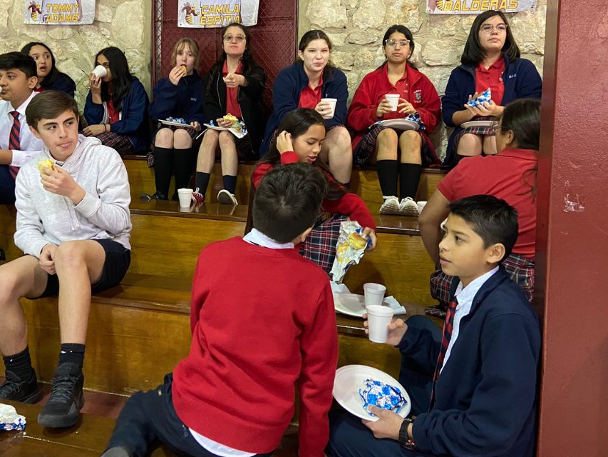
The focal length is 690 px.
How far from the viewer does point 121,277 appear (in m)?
2.63

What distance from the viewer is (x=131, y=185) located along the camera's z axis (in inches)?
168

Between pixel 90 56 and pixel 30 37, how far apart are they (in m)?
0.53

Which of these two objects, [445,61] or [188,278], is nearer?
[188,278]

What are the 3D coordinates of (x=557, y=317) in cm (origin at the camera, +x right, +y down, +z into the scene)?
(58, 20, 160)

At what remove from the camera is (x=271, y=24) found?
4.67 metres

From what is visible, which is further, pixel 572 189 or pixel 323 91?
pixel 323 91

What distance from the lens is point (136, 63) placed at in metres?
4.94

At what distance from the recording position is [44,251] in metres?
2.30

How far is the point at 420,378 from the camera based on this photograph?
2031mm

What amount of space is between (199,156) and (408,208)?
4.20 ft

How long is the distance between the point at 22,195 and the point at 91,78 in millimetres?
2105

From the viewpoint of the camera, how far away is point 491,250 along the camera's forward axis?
1.71m

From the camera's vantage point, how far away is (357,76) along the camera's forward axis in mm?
4501

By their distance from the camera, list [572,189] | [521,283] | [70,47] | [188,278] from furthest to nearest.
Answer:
[70,47] > [188,278] > [521,283] > [572,189]

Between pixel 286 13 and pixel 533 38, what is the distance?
159cm

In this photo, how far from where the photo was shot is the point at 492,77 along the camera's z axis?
397 cm

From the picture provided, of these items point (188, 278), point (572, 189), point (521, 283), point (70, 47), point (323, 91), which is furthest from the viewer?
point (70, 47)

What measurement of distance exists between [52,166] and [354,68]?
2647 millimetres

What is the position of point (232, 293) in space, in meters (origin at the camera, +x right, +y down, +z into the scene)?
(-0.17, 0.16, 1.65)

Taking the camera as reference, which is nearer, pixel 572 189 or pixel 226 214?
pixel 572 189

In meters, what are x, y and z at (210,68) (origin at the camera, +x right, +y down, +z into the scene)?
(-0.64, -1.10, 4.70)

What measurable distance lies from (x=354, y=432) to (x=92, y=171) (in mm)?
1423
